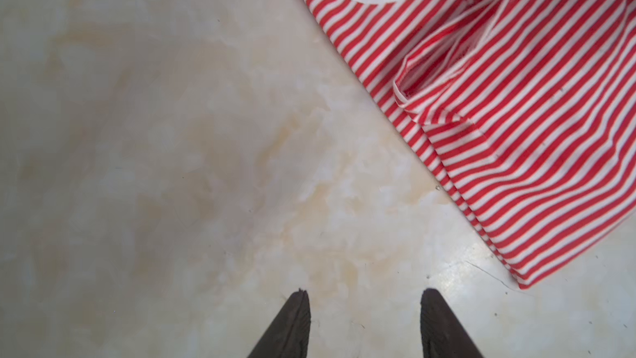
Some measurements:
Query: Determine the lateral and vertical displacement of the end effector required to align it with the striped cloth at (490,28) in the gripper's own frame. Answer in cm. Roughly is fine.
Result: right: 10 cm, up: 8 cm
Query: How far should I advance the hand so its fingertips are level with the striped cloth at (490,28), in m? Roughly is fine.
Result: 0.15 m
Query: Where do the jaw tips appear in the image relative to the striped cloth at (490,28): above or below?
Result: below
